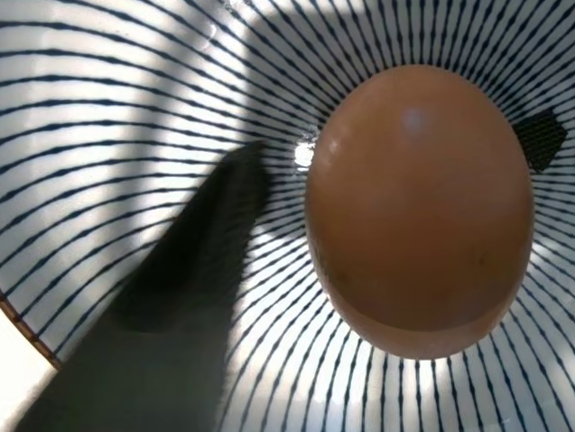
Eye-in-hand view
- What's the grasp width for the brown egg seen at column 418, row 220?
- 4.1 cm
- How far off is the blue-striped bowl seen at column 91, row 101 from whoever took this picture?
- 11.2 cm
